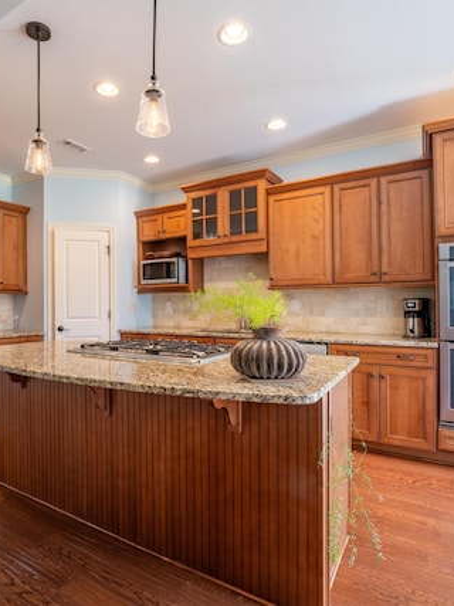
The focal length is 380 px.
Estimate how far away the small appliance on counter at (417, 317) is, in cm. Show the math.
Edges: (417, 297), (417, 338)
True size ≈ 34.9 cm
Size in the image = 338 - 297 = 41 px
Depth = focal length · true size / size in the image = 380 · 34.9 / 41 = 323.5 cm
